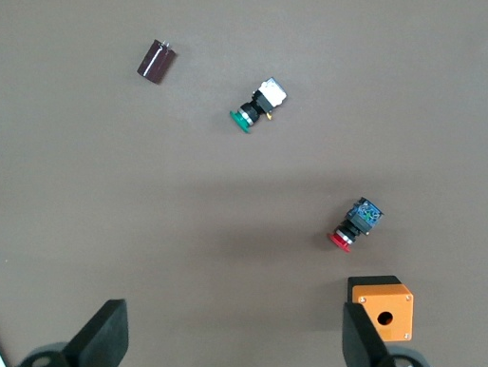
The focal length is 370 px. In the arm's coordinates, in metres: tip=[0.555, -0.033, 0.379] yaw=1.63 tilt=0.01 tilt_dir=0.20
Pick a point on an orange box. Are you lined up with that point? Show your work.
Orange box: at (387, 300)
Spot straight below the gripper: (252, 184)
Error right in the picture ≈ 0.185 m
Error up in the picture ≈ -0.157 m
Picture right, in the arm's axes = (cos(yaw), sin(yaw)) = (cos(1.63), sin(1.63)) = (-0.059, 0.998)
Picture up, in the arm's axes = (-sin(yaw), cos(yaw)) = (-0.998, -0.059)
Move = error right * picture right + error up * picture up = 0.185 * (-0.059, 0.998) + (-0.157) * (-0.998, -0.059) = (0.146, 0.194) m
Target = tip + move = (0.555, -0.033) + (0.146, 0.194) = (0.701, 0.161) m
Distance to move = sqrt(0.146^2 + 0.194^2) = 0.243 m
Lined up (within 0.02 m)? 0.243 >= 0.02, so no
